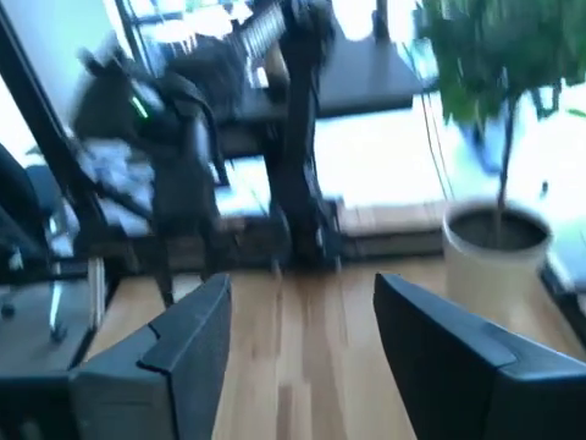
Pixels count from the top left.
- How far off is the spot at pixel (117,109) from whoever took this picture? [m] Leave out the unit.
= 0.278
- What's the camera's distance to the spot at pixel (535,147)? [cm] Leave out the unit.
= 249.7
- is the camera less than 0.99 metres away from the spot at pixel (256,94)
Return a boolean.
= true
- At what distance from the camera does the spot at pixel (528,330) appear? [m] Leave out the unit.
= 0.564
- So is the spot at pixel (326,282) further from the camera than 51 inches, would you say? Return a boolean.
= false
